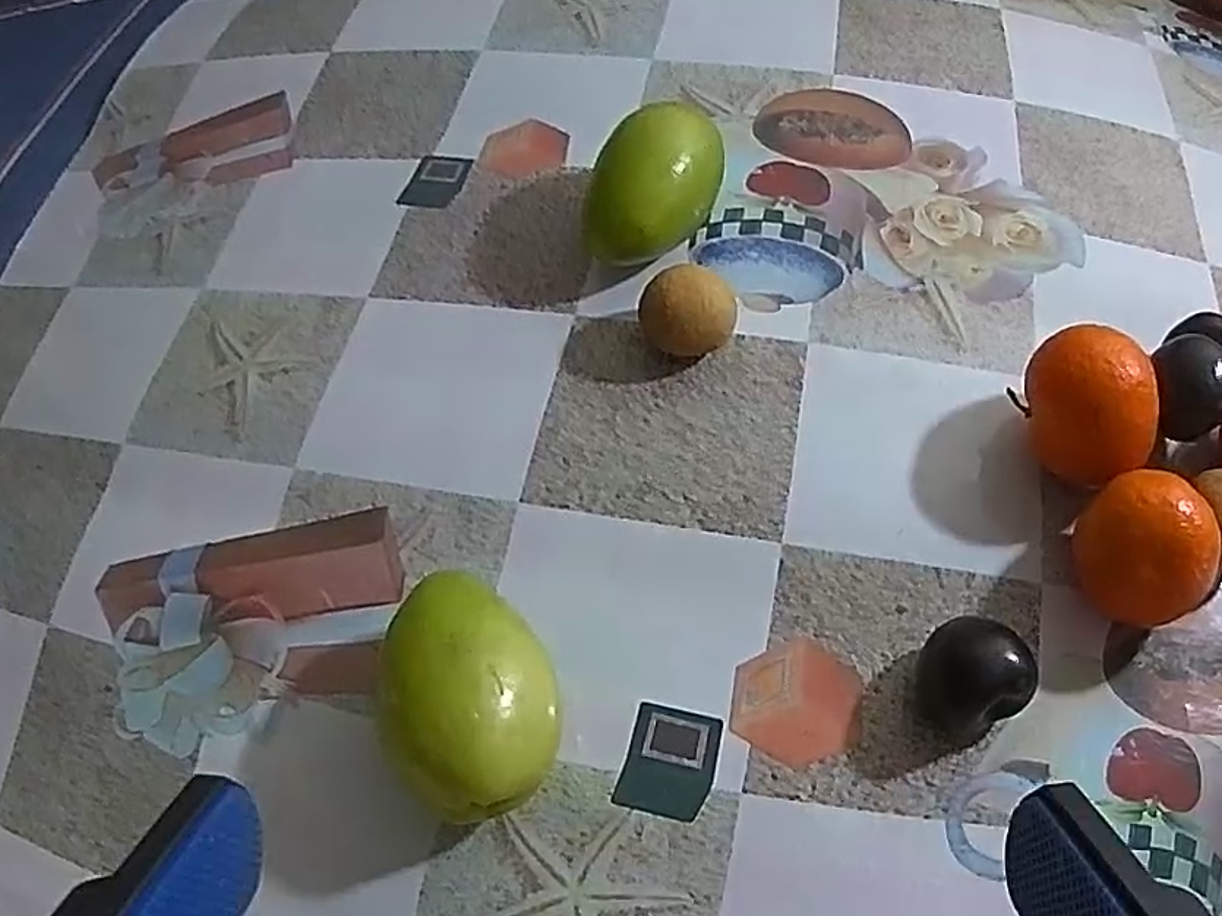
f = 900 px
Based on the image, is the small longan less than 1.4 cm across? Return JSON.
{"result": false}
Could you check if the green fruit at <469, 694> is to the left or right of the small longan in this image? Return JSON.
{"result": "left"}
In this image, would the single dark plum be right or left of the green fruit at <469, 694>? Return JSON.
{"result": "right"}
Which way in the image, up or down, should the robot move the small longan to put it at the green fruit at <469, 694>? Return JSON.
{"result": "down"}
